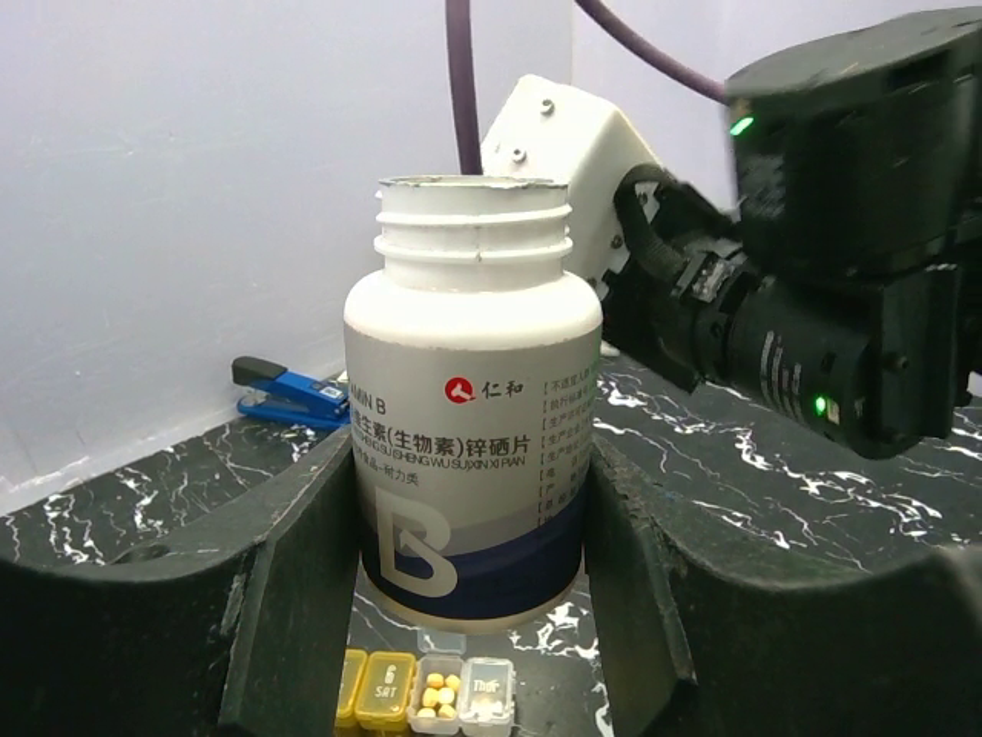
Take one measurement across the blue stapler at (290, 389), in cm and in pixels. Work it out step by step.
Physical size ≈ 5.4 cm
Opposite edges: (282, 420), (296, 373)
Apparent size = √((296 − 282)² + (420 − 373)²) = 49 px
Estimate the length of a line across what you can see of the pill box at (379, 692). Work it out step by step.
Physical size ≈ 2.8 cm
Opposite edges: (360, 690), (409, 697)
Apparent size = √((409 − 360)² + (697 − 690)²) = 49 px
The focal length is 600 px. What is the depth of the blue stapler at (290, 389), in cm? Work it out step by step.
Depth = focal length × physical size ÷ apparent size = 600 × 5.4 ÷ 49 = 66.1 cm
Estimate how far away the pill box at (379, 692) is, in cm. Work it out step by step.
Depth = focal length × physical size ÷ apparent size = 600 × 2.8 ÷ 49 = 34.3 cm
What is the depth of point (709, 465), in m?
0.531
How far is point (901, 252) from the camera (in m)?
0.154
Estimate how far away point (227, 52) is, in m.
0.582
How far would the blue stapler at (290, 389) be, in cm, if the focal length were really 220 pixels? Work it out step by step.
Depth = focal length × physical size ÷ apparent size = 220 × 5.4 ÷ 49 = 24.2 cm
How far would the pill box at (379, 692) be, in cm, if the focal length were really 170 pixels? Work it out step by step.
Depth = focal length × physical size ÷ apparent size = 170 × 2.8 ÷ 49 = 9.7 cm
